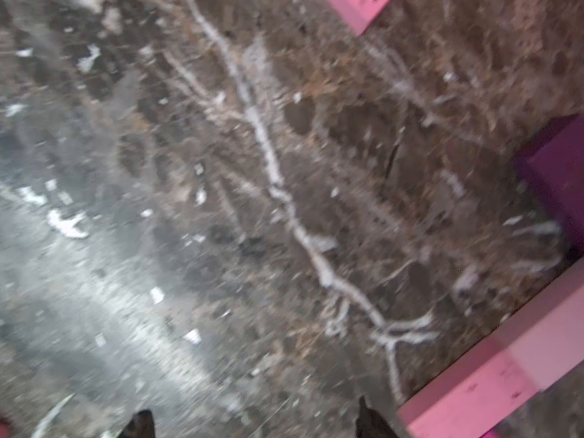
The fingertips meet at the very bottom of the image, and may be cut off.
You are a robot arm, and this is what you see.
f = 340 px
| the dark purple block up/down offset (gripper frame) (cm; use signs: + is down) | -4.4 |
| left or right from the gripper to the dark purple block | right |
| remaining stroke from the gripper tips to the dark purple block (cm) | 8.6 |
